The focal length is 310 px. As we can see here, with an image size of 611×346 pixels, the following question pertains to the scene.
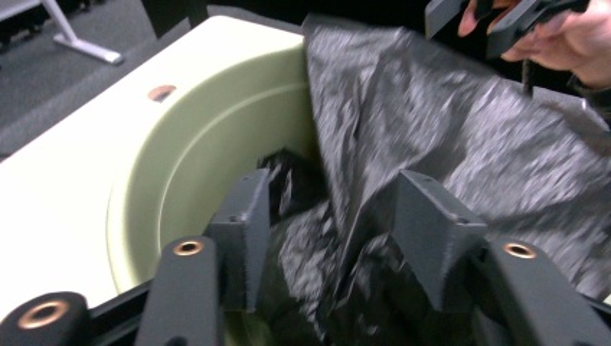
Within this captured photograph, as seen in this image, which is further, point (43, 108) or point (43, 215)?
point (43, 108)

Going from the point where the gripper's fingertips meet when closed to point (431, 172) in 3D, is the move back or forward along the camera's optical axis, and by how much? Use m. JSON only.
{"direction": "forward", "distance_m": 0.050}

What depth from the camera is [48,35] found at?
5.939 ft

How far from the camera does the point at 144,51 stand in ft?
5.57

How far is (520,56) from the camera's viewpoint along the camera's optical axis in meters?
0.29

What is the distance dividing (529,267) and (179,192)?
16.9 cm

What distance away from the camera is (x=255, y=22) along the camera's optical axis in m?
1.59

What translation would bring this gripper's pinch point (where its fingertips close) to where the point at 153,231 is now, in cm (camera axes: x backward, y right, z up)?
(-3.8, -8.3, -2.2)

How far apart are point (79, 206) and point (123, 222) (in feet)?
0.98

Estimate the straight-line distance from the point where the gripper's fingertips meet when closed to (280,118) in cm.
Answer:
13.5

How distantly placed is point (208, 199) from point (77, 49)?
6.575ft

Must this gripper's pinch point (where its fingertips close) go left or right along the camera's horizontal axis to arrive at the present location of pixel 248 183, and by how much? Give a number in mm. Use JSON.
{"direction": "left", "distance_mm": 28}

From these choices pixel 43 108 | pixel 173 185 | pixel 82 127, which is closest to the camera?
pixel 173 185

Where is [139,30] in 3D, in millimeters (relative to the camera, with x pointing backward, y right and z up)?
(-1836, -978, 838)

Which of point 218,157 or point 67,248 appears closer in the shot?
point 218,157

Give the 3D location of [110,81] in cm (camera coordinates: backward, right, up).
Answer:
(-153.6, -96.1, 45.1)

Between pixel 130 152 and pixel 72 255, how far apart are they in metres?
0.25

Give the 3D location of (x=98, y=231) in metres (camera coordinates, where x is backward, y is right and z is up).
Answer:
(-0.339, -0.224, -0.065)

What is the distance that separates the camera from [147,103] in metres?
0.47

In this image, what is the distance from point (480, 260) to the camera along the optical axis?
7.2 cm

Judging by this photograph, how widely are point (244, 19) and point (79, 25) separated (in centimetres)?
109.0

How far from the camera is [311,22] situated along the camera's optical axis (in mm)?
218

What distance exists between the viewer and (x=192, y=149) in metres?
0.19

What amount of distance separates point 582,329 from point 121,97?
555 millimetres

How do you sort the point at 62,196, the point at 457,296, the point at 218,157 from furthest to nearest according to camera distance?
the point at 62,196, the point at 218,157, the point at 457,296

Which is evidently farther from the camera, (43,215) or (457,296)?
(43,215)

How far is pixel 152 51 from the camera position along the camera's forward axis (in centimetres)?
169.9
